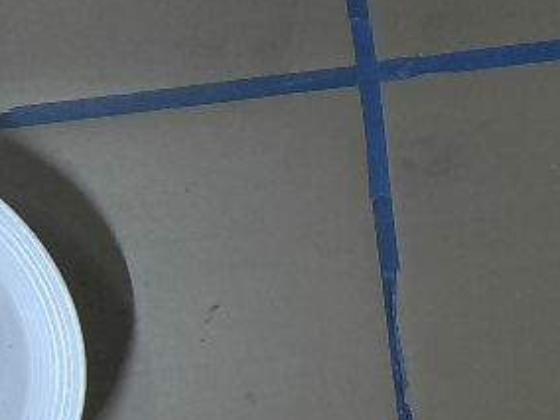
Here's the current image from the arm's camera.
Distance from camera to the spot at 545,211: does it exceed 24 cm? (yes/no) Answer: Yes
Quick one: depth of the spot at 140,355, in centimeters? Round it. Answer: 50 cm
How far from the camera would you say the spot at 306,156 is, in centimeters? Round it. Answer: 46 cm
